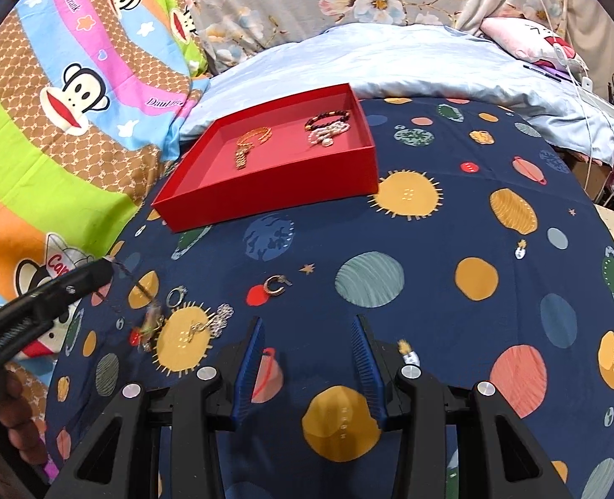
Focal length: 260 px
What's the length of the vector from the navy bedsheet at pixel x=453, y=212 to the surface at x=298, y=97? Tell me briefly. About 310 mm apart.
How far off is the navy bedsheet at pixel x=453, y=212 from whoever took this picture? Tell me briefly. Around 198 mm.
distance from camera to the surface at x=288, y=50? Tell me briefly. Roughly 830 mm from the viewpoint.
